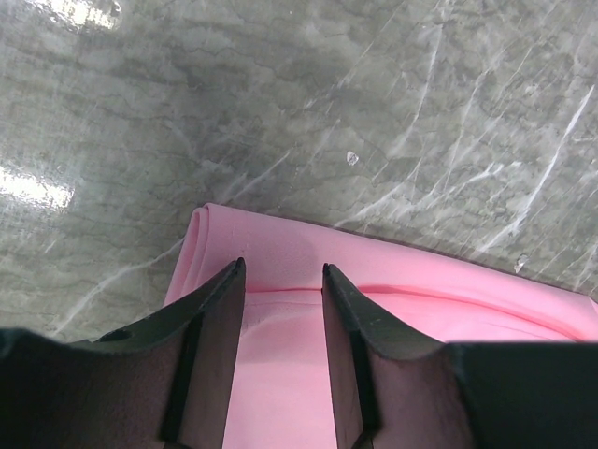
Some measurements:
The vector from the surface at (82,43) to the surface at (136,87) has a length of 2.1 cm.
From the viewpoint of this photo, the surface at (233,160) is 15.9 cm away.
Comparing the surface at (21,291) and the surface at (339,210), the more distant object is the surface at (339,210).
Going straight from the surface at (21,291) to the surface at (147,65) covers 10.4 cm.
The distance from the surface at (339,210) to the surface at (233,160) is 6.2 cm.
